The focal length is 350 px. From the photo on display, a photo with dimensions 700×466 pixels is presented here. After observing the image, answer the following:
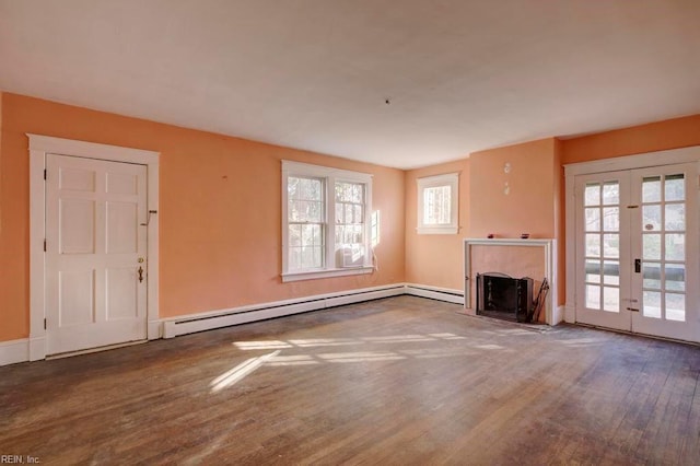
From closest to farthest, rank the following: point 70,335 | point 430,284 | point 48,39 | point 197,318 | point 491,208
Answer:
point 48,39
point 70,335
point 197,318
point 491,208
point 430,284

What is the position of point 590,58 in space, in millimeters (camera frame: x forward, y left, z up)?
(2705, -1859, 1351)

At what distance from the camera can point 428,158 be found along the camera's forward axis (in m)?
6.14

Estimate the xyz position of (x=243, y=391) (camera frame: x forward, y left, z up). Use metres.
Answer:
(2.85, 0.87, -1.29)

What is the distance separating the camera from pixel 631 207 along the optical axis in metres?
4.44

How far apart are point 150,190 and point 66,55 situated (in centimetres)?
175

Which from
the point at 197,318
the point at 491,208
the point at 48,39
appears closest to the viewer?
the point at 48,39

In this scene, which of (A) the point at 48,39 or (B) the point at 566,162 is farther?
(B) the point at 566,162

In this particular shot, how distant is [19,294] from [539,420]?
472cm

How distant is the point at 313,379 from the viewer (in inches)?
121

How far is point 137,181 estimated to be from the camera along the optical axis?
4098mm

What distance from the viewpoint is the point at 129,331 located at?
13.2 feet

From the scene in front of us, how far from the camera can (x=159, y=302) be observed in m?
4.23

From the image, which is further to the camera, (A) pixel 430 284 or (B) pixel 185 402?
(A) pixel 430 284

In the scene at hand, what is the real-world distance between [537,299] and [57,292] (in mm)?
5868

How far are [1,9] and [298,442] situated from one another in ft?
10.5

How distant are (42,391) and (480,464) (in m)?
3.35

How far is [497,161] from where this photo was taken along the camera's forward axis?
5.45 metres

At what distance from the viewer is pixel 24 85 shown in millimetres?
3215

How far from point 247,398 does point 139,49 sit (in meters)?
2.75

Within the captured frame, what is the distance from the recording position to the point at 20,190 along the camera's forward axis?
3.44 m

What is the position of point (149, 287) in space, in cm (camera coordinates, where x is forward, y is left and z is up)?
(415, 238, -64)

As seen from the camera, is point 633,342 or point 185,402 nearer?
point 185,402
